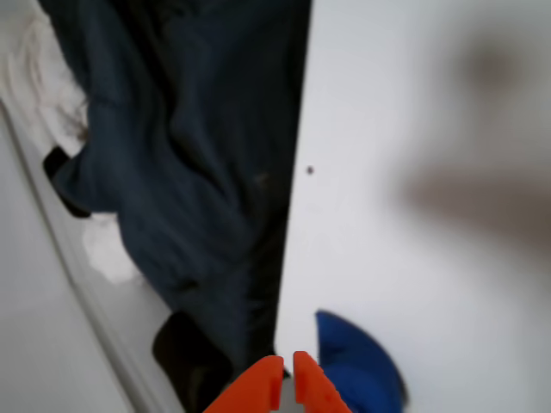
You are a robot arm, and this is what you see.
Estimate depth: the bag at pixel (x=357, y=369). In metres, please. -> 0.276
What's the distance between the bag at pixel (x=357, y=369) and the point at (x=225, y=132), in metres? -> 0.312
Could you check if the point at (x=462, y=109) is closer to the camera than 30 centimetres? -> Yes.
